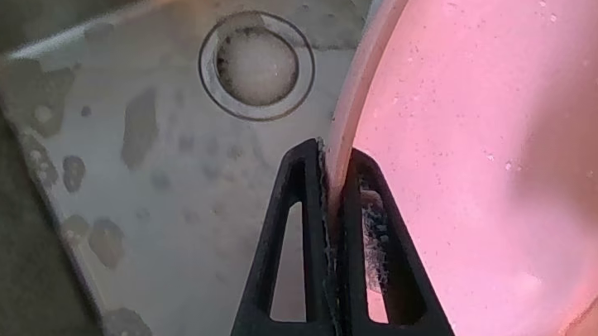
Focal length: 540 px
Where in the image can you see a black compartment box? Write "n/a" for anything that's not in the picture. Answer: n/a
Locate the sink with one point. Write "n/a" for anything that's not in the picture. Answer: (136, 128)
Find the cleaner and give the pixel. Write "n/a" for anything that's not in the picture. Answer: n/a
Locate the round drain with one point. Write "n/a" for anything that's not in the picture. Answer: (257, 66)
